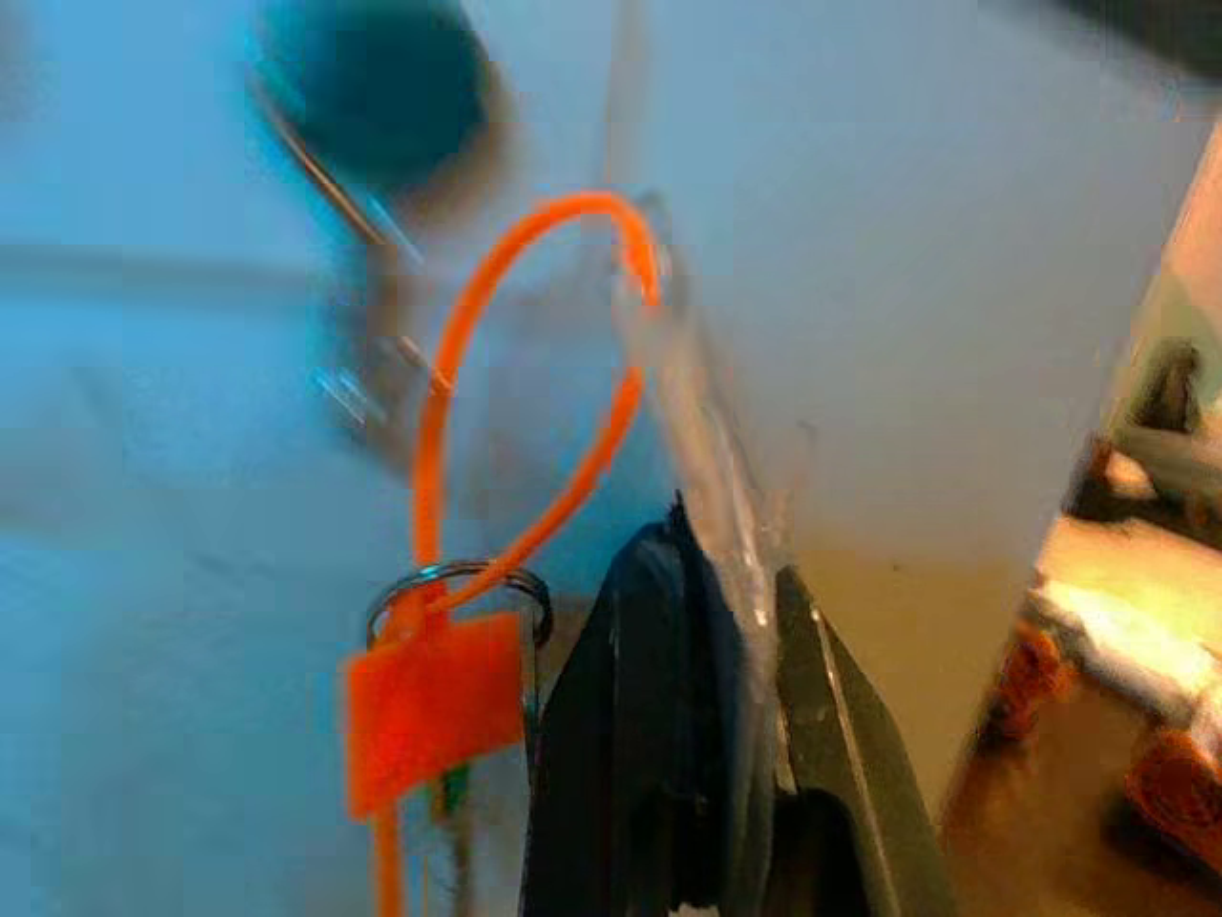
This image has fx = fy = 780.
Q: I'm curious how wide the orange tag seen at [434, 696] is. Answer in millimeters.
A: 16
